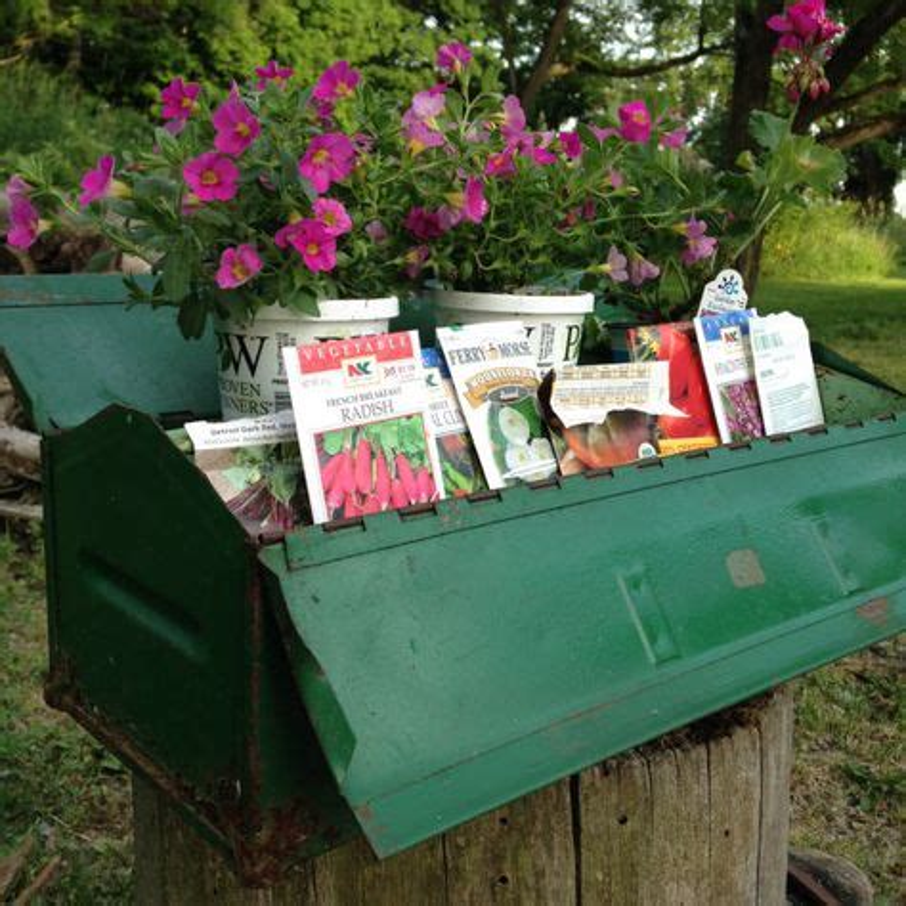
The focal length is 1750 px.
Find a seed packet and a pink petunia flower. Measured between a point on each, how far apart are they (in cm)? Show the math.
Seed packet: at (364, 425), depth ≈ 105.2 cm
Pink petunia flower: at (327, 159), depth ≈ 106.1 cm
Offset in the image plane ≈ 16.3 cm
Depth offset = 106.1 - 105.2 = 0.9 cm
Straight-line distance = √(offset in the image plane² + depth offset²) = √(16.3² + 0.9²) = 16.3 cm
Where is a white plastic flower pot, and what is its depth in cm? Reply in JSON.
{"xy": [268, 341], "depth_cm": 111.2}
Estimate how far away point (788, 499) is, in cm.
113.7
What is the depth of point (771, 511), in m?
1.123
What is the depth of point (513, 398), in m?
1.134
